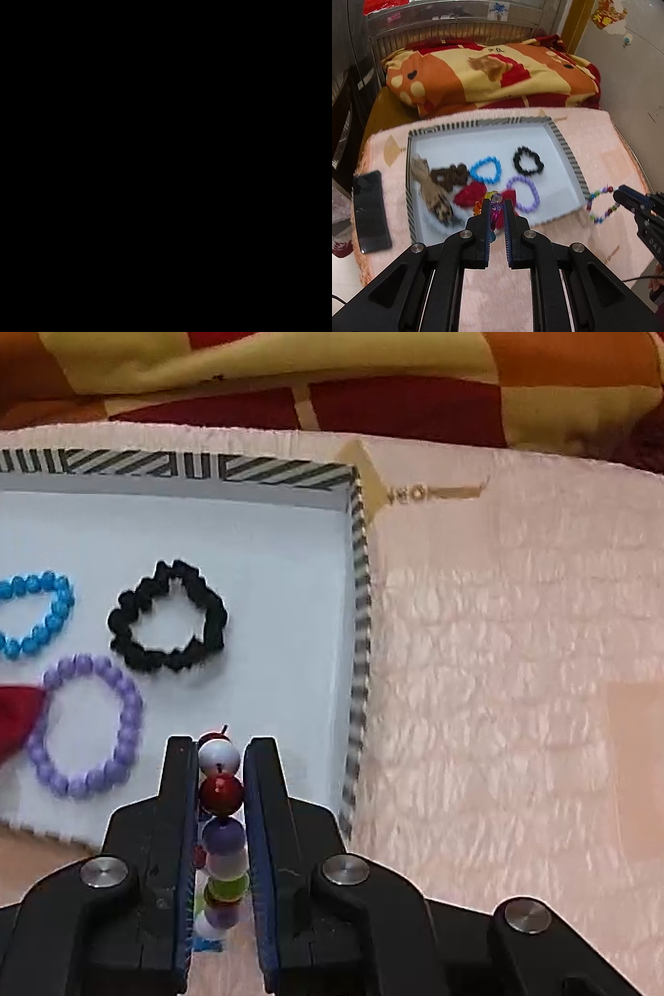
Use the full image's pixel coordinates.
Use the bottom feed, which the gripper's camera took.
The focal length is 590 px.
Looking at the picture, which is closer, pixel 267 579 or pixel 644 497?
pixel 267 579

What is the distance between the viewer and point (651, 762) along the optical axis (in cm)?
28.6

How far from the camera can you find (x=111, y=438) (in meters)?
0.335

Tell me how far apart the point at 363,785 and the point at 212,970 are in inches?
4.14

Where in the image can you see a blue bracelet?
[19, 613]

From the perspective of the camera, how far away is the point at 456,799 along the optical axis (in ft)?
0.875

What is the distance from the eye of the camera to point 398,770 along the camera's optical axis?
27.2 cm

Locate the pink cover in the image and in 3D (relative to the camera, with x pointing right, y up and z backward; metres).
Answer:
(584,694), at (0.141, -0.019, -0.306)

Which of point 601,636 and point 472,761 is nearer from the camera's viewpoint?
point 472,761

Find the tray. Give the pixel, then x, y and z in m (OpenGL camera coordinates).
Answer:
(360, 599), at (0.014, 0.031, -0.284)

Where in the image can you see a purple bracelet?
(86,736)

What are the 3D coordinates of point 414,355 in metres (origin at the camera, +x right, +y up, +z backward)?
(0.058, 0.184, -0.322)

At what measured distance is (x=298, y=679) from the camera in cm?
28.8

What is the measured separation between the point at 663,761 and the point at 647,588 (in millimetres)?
118

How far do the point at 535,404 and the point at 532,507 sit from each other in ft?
0.228

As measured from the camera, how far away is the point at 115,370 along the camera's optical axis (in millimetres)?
331

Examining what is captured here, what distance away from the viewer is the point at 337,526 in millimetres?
343

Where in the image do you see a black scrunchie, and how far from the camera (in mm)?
(170, 632), 294 mm

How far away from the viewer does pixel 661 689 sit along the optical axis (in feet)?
1.020

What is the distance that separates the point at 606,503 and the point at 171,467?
0.289 m

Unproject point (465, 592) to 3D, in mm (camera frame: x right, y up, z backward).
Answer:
(78, 39, -333)

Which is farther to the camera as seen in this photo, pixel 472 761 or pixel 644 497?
pixel 644 497
